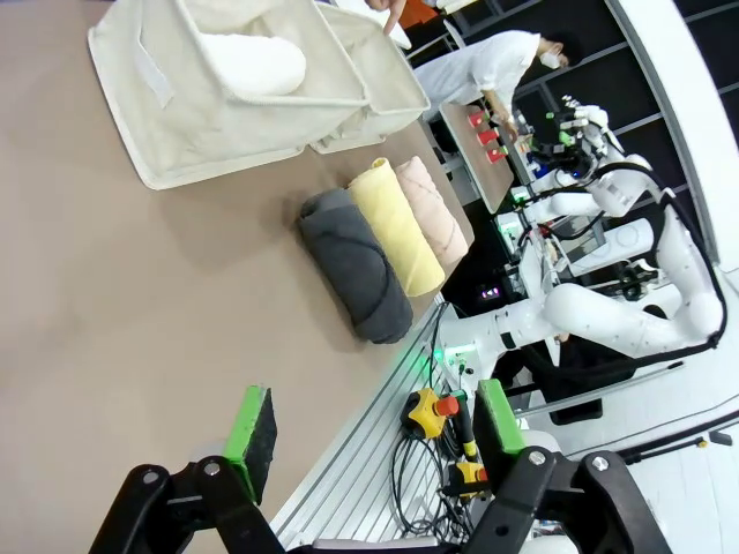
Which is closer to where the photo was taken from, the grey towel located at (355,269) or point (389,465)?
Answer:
the grey towel located at (355,269)
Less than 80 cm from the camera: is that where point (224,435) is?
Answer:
yes
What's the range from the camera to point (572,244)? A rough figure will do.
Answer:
283 cm
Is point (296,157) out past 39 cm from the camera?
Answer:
yes
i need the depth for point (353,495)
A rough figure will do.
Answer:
63 cm
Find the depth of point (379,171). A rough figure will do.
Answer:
61 cm
